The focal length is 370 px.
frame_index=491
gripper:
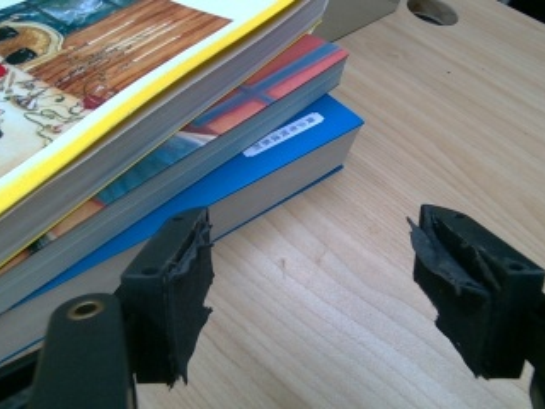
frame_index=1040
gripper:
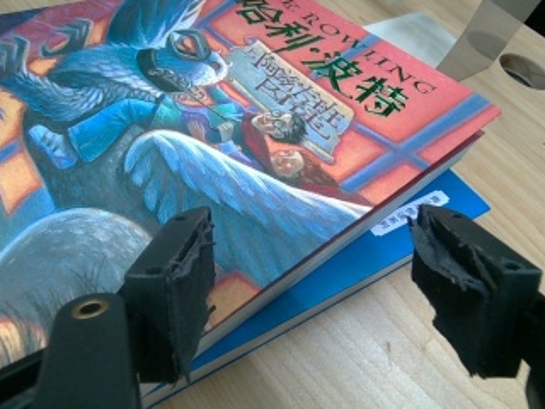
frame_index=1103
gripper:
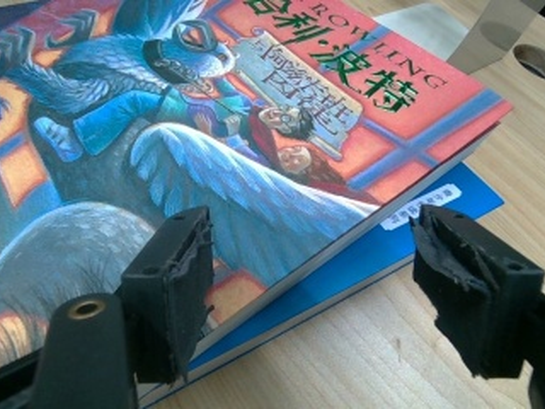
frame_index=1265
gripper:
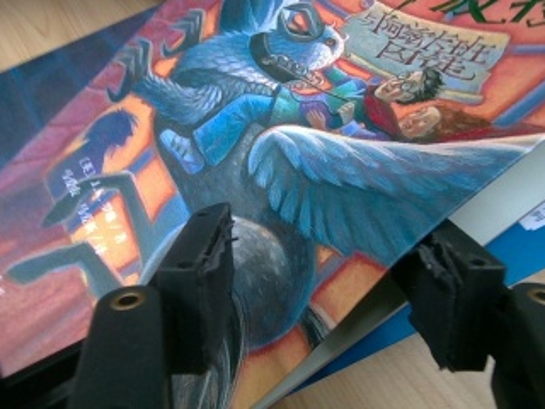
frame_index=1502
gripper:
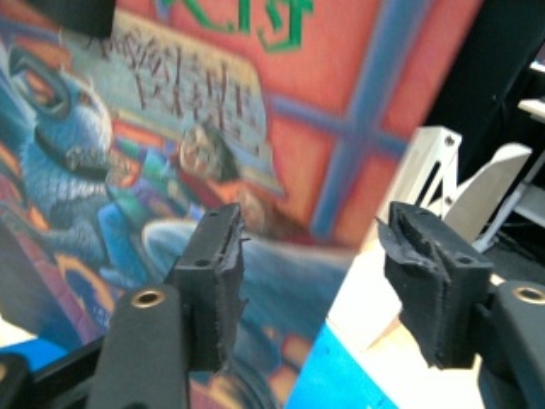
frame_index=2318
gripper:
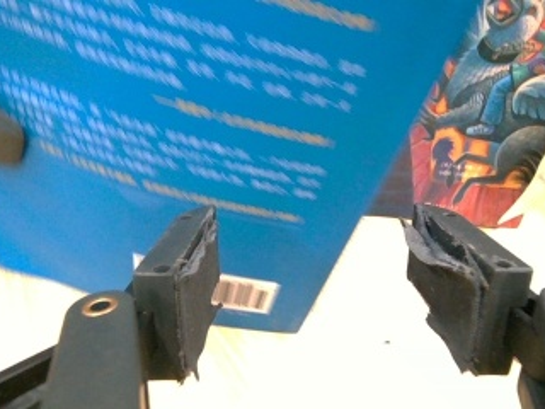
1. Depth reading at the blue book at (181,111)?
About 127 millimeters.
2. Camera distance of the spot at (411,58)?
About 108 millimeters.
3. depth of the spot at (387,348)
About 211 millimeters.
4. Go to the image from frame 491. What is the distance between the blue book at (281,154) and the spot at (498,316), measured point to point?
About 114 millimeters.
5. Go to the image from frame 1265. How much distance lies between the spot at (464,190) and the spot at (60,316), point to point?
About 113 millimeters.
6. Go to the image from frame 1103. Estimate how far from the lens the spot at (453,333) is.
About 78 millimeters.
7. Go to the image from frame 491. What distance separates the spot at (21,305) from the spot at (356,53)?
About 261 millimeters.
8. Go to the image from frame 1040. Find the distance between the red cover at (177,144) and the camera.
About 137 millimeters.
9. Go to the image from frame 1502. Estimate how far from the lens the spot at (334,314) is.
About 326 millimeters.
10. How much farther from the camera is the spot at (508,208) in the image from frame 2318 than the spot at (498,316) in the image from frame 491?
238 millimeters.
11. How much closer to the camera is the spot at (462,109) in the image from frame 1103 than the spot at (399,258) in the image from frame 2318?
114 millimeters.
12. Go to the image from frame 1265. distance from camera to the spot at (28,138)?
About 139 millimeters.
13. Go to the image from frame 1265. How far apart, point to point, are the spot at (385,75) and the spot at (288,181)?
About 52 millimeters.
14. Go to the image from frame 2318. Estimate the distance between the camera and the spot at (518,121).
About 259 millimeters.
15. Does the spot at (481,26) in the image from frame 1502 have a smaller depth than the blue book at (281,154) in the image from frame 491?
No.
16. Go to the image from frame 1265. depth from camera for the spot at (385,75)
About 120 millimeters.
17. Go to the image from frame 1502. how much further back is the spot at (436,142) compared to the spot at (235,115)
About 237 millimeters.
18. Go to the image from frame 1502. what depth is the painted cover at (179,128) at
About 132 millimeters.
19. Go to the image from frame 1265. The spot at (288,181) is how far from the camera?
About 102 millimeters.
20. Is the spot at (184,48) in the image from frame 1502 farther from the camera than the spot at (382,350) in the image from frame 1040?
No.
